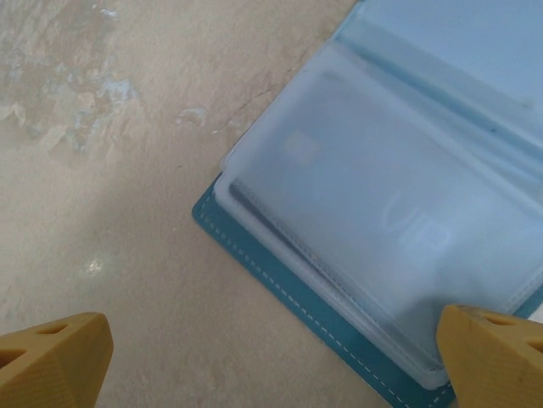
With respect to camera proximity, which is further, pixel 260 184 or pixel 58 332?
pixel 260 184

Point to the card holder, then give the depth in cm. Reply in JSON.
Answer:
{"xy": [382, 212], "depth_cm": 11.1}

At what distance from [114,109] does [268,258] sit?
0.335ft

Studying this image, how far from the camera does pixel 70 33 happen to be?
0.557 ft

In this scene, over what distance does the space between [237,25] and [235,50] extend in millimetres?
12

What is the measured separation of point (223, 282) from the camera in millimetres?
126

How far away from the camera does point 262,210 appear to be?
124 mm

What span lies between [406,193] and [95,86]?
149 mm

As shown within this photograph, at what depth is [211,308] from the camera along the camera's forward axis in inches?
4.94

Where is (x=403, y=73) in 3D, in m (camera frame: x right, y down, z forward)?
(0.048, -0.046, 0.117)

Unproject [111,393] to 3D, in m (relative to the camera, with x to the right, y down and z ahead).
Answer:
(-0.063, 0.077, 0.132)

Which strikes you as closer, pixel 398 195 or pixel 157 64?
pixel 398 195

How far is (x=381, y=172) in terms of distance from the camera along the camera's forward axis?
0.113m

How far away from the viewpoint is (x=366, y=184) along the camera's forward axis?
114 mm

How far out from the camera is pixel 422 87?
0.115 meters

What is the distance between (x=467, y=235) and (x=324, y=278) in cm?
4.7

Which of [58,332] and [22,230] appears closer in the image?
[58,332]

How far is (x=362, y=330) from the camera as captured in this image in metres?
0.108
